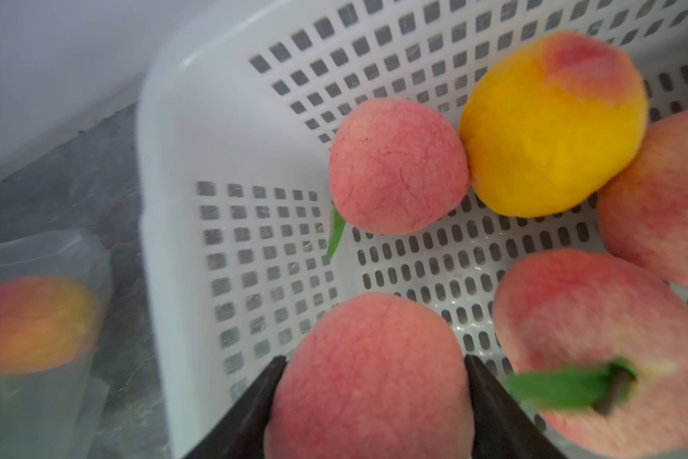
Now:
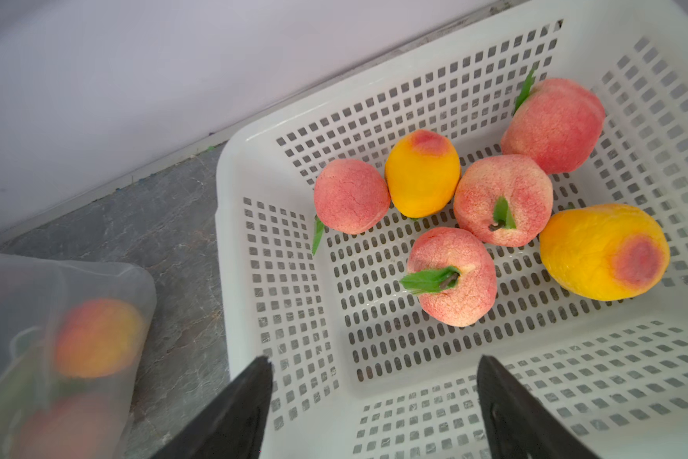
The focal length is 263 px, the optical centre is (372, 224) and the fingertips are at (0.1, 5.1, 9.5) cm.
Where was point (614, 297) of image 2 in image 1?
out of view
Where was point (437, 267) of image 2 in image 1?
[586, 358]
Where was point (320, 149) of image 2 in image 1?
[339, 79]
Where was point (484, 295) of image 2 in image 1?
out of view
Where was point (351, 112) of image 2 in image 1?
out of view
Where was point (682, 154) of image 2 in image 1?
out of view
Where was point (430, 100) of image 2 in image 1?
out of view
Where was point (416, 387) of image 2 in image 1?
out of view
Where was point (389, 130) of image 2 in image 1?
[481, 36]
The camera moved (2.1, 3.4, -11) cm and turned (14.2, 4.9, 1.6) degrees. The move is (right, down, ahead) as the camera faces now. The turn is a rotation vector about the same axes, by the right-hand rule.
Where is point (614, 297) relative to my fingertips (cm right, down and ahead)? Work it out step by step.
In image 1: out of view, so can't triangulate
Depth by eye ≈ 18.5 cm
Right of the camera ≈ 17.1 cm
Down from the camera ≈ 4.8 cm
Offset = (right, down, depth) - fingertips = (17.1, 4.8, 18.5) - (0.1, 5.1, 9.5) = (17.0, -0.3, 9.0) cm
Between the fingers? no
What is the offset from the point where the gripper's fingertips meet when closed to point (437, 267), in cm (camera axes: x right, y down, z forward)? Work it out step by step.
In image 1: (586, 358)
Lens distortion: small
With the camera's turn undone = (586, 358) rotated by (-14.2, -4.9, -1.6) degrees = (588, 433)
Parallax in y = 433 - 267 = 166 px
Pixels from centre = 433 - 224 = 209 px
Depth = (focal length × move down - pixels from centre × move ahead) / parallax = (263 × 3.4 - 209 × (-11)) / 166 = (894.2 - (-2299)) / 166 = 3193.2 / 166 = 19.2 cm
Right of the camera ≈ 4.8 cm
Down from the camera ≈ 2.9 cm
Offset = (right, down, depth) - fingertips = (4.8, 2.9, 19.2) - (0.1, 5.1, 9.5) = (4.7, -2.2, 9.7) cm
Between the fingers? no
